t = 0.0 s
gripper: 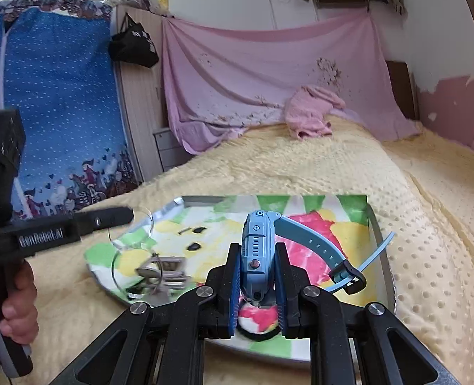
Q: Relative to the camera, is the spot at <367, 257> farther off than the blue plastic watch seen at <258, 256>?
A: yes
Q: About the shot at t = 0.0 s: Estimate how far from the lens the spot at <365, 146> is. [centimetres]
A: 67.0
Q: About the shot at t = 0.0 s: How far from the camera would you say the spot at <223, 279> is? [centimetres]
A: 8.4
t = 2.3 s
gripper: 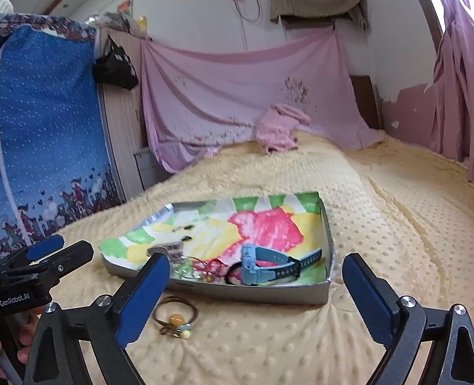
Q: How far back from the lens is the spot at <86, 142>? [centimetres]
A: 100.9
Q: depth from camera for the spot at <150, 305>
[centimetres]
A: 8.4
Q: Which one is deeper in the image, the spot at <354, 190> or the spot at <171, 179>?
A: spot at <171, 179>
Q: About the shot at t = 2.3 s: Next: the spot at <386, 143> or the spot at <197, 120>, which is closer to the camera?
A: spot at <386, 143>
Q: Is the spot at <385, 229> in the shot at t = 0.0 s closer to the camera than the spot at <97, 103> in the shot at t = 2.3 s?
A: yes
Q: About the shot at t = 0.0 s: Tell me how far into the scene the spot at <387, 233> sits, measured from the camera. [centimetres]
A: 24.4
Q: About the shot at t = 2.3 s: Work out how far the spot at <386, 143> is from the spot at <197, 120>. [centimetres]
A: 129.9
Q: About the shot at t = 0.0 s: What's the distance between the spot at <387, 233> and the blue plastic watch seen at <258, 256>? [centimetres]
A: 24.6
